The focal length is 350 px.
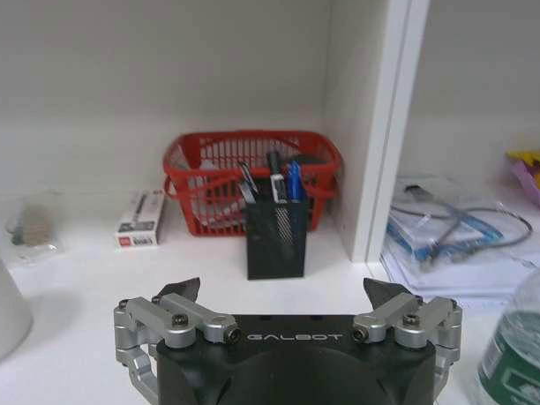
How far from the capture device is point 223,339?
0.400ft

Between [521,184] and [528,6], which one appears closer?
[528,6]

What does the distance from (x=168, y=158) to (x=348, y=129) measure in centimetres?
25.1

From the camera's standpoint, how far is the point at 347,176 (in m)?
0.473

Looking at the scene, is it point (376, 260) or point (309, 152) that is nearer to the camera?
point (376, 260)

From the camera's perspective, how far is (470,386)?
1.005 ft

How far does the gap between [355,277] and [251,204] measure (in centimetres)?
16.8

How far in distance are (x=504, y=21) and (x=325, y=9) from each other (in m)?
0.295

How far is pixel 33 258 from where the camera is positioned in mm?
457

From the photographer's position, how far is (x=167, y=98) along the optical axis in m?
0.576

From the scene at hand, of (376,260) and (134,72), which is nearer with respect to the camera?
(376,260)

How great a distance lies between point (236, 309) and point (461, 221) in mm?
348

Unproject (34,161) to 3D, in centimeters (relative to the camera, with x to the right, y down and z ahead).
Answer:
(-42.0, -7.4, 60.8)

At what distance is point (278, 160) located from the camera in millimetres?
432

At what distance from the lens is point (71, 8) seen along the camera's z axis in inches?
19.89

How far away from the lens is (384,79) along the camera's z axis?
0.354 m

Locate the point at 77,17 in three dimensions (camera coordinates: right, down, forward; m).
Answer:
(-0.289, -0.278, 0.511)

